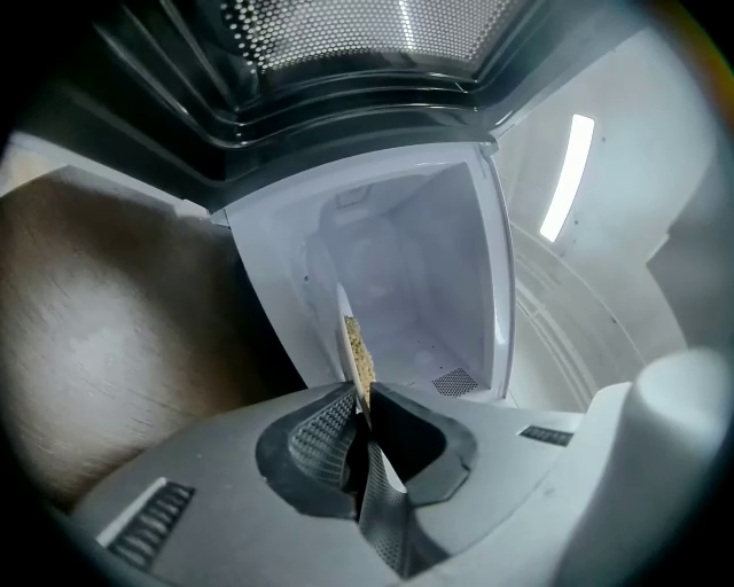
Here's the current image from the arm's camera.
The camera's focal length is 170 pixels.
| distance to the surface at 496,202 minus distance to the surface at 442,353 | -16.1 cm |
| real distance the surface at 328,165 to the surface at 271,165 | 4.0 cm |
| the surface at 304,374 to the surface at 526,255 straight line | 305.1 cm |
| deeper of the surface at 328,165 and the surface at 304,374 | The surface at 304,374 |
